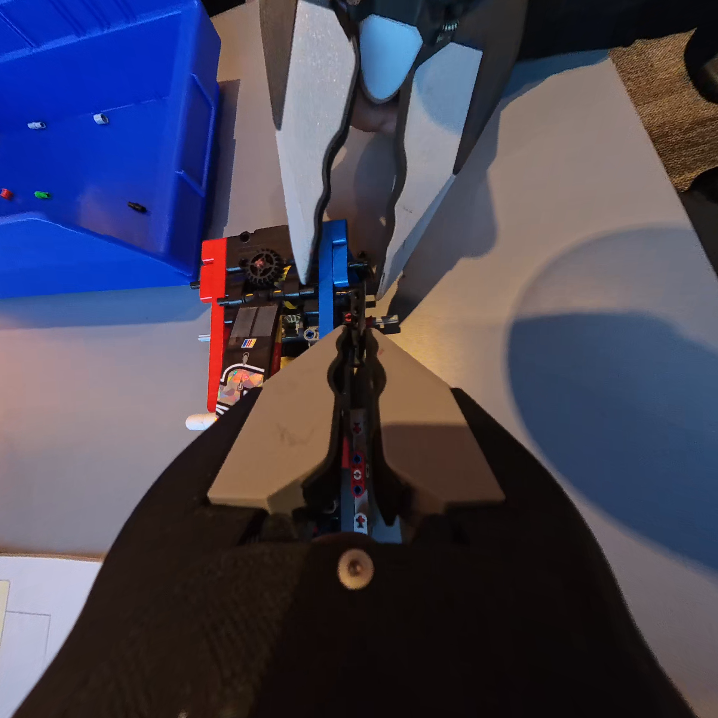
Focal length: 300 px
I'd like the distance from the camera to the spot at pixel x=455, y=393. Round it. The photo places the spot at pixel x=455, y=393 at a depth of 9 centimetres.
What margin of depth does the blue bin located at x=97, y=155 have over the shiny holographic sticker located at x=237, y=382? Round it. Taking the shiny holographic sticker located at x=237, y=382 as the reference, the blue bin located at x=97, y=155 is farther away by 14 centimetres.
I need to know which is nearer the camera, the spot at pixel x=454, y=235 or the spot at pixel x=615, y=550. The nearer to the camera, of the spot at pixel x=454, y=235 and the spot at pixel x=615, y=550, is the spot at pixel x=615, y=550.
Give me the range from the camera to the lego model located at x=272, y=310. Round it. The lego model located at x=272, y=310 appears at a camera distance of 15 centimetres.
